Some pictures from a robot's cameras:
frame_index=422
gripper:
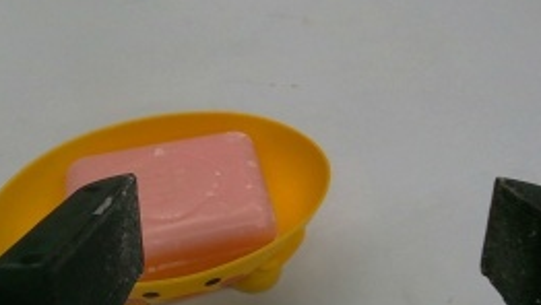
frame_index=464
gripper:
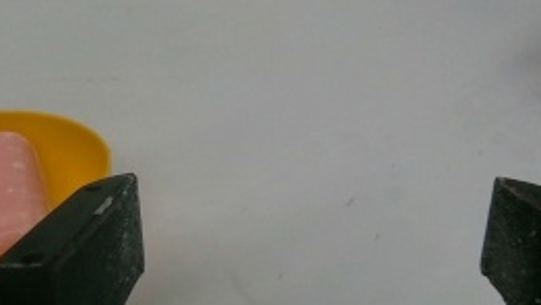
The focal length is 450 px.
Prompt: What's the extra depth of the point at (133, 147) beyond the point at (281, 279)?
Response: Roughly 4.0 cm

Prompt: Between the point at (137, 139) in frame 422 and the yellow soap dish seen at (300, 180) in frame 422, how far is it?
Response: Roughly 7.1 cm

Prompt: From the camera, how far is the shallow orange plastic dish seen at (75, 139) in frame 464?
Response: Roughly 17.0 cm

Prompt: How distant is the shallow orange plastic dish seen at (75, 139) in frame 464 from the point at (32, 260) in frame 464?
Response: Roughly 11.6 cm

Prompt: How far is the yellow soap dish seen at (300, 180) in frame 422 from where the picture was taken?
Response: Roughly 18.7 cm

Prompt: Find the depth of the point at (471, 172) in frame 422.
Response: Roughly 24.7 cm

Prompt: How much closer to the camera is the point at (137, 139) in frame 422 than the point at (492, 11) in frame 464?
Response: 16.0 cm

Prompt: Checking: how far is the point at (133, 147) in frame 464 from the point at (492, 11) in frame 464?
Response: Roughly 29.0 cm

